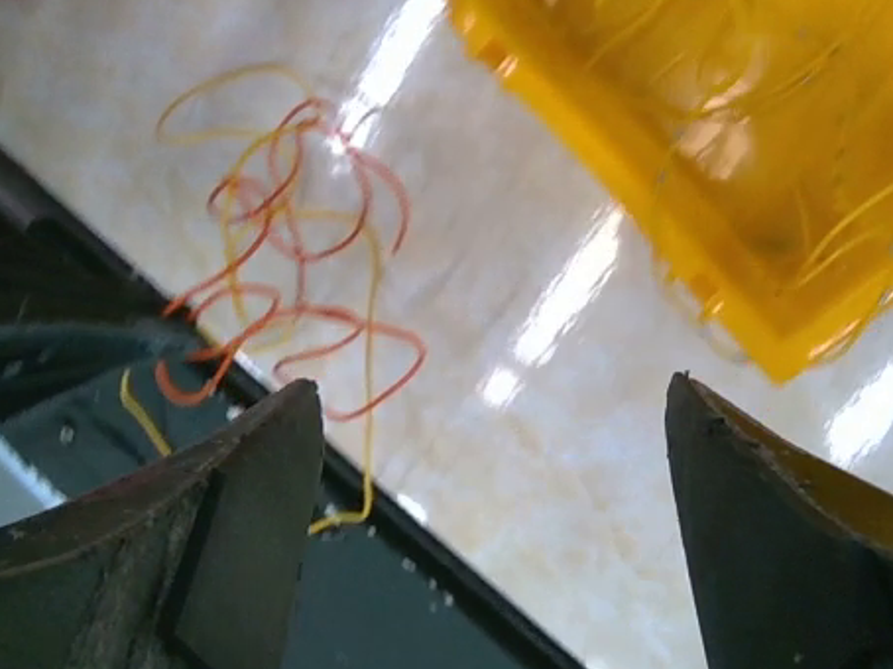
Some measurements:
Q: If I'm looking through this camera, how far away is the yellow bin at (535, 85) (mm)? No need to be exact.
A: Close to 218 mm.
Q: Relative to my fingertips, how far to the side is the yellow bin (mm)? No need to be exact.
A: 10 mm to the right, more or less.
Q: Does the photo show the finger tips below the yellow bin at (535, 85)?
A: Yes.
